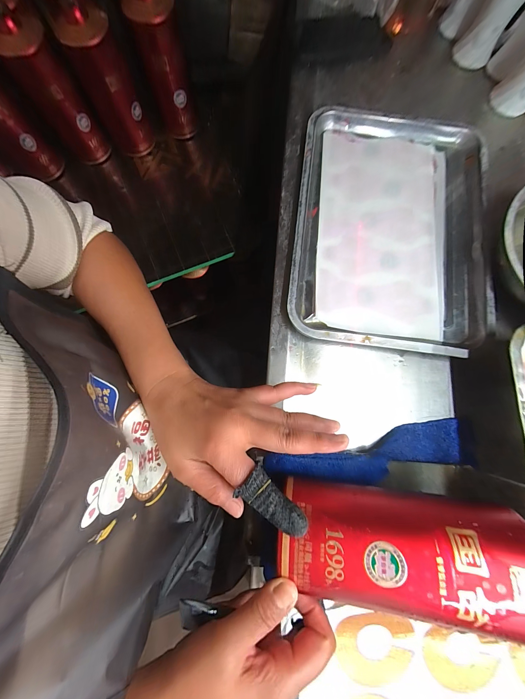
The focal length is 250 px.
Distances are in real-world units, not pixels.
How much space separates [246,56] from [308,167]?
0.638 m

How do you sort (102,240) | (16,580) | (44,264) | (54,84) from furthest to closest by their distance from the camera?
1. (54,84)
2. (102,240)
3. (44,264)
4. (16,580)

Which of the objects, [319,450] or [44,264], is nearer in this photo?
[319,450]

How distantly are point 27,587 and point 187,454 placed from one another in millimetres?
101

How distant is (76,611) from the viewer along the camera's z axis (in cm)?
14.6

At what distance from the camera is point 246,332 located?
0.722 metres

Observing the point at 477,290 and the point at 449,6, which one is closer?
the point at 477,290

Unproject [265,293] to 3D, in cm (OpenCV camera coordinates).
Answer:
(0.6, -14.2, 63.3)

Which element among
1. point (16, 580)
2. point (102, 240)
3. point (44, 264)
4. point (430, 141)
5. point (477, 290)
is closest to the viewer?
point (16, 580)

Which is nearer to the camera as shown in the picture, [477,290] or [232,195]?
[477,290]

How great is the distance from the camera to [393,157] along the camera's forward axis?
37.3 centimetres

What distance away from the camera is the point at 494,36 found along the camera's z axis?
0.391m

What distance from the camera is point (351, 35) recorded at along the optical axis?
0.393 m

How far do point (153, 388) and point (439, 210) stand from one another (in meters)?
0.437

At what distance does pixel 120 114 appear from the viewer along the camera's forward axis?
0.477 meters

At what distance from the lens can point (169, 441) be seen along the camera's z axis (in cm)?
20.2

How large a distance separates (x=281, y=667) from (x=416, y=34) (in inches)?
32.27

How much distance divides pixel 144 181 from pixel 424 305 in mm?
596

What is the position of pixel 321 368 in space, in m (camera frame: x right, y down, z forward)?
(0.073, 0.024, 0.316)

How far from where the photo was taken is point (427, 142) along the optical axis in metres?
0.378

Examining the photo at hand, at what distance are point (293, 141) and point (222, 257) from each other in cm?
21.3

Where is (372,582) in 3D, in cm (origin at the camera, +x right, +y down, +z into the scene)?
(7.4, 15.8, 17.0)

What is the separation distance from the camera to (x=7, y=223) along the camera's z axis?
0.188 metres
